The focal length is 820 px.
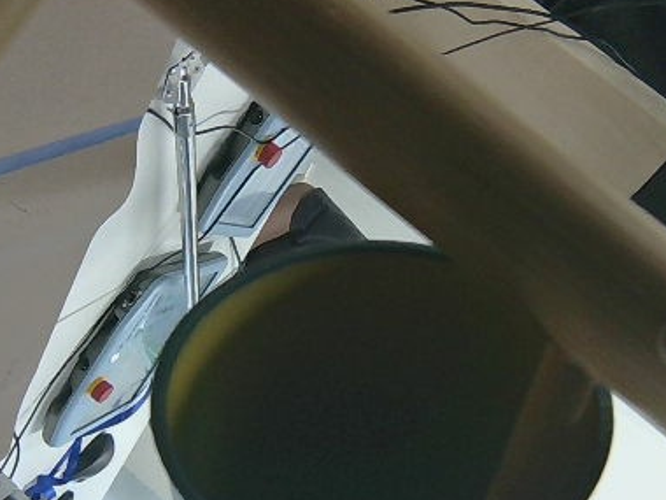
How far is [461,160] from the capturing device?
0.12 m

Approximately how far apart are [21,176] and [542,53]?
0.71 metres

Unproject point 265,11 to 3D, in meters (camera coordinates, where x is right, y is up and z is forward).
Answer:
(-0.010, 0.037, 0.129)

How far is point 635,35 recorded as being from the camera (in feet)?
4.33

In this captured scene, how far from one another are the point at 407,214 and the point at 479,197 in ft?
0.05

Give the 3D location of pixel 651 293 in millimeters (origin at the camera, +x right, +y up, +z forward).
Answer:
(46, -6, 118)

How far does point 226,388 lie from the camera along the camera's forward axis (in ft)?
0.54

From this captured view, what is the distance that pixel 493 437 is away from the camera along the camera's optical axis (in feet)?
0.56

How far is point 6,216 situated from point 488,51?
0.70 meters

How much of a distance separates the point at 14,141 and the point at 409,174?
31.2 centimetres

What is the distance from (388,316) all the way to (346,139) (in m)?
0.05

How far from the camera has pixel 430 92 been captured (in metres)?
0.12

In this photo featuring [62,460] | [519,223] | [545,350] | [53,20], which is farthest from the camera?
[62,460]

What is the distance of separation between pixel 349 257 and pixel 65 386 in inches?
37.08

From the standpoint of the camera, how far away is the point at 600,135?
38.35 inches

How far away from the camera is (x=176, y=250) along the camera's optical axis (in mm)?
1046

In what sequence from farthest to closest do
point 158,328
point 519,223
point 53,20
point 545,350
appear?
point 158,328 > point 53,20 > point 545,350 > point 519,223

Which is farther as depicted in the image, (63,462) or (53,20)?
(63,462)

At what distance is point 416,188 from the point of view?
128 millimetres

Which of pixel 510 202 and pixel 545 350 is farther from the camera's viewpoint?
pixel 545 350

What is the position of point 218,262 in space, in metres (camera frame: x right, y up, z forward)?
(-0.160, -0.017, 1.140)

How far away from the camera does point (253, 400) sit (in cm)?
17.1

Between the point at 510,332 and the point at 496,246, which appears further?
the point at 510,332
